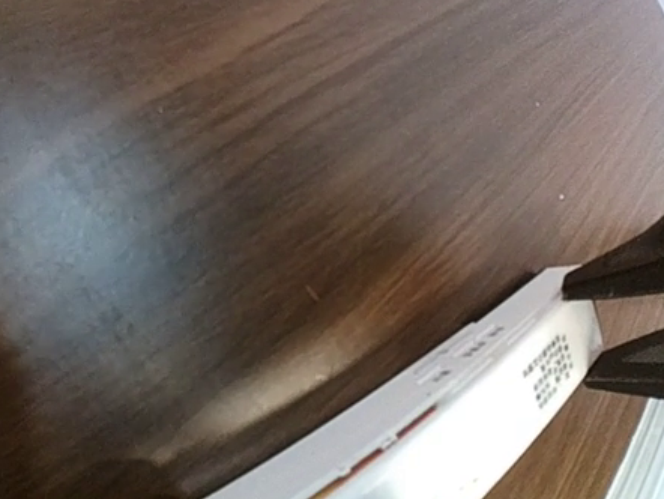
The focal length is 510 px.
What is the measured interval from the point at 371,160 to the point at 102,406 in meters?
0.095

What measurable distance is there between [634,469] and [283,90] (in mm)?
286

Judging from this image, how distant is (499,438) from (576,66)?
0.703 feet

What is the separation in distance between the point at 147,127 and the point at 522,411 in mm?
117

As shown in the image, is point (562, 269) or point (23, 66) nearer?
point (23, 66)

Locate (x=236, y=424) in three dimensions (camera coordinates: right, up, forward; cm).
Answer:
(-2.1, -4.0, 10.8)

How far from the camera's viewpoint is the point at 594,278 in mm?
140

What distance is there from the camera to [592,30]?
0.273 metres

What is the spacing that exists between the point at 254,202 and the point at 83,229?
0.134 feet

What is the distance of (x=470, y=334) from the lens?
0.480 ft

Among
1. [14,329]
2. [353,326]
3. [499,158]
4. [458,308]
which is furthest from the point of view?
[499,158]

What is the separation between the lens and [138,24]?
0.105 m

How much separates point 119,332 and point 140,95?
5.2 centimetres

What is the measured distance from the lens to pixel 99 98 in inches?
3.85

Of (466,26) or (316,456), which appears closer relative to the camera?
(316,456)

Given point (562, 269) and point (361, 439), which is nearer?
point (361, 439)

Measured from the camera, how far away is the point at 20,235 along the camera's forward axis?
0.086m

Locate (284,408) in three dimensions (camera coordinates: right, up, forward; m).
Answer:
(-0.011, -0.038, 0.116)

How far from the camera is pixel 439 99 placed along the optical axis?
0.539 ft

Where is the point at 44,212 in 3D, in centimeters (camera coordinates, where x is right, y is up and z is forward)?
(-5.7, 0.8, 8.9)

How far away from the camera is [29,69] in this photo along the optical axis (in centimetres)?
8.9

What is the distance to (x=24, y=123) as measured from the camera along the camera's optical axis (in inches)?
3.45

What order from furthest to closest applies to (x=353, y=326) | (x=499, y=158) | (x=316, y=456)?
(x=499, y=158) → (x=353, y=326) → (x=316, y=456)
